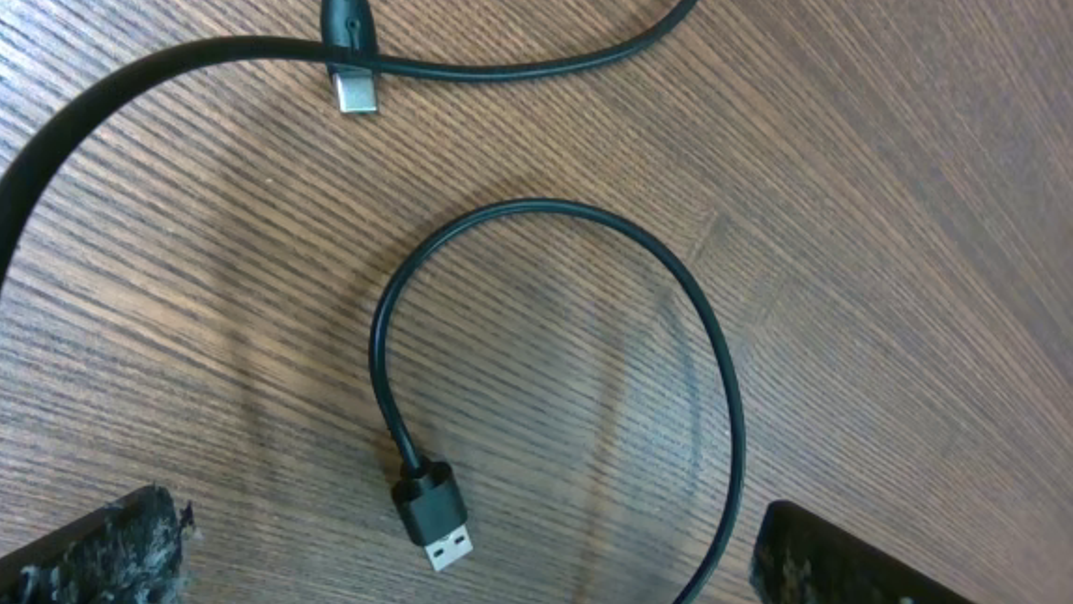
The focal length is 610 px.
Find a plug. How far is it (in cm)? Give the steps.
Location: (427, 496)
Endpoints: (406, 526), (463, 502)
Size in the image = sqrt((463 - 406)^2 + (526 - 502)^2) = 62 px
Physical size: about 1.5 cm
Depth = focal length * physical size / size in the image = 610 * 1.5 / 62 = 14.8 cm
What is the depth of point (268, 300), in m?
0.127
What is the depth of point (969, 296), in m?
0.233
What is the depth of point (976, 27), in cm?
20.3
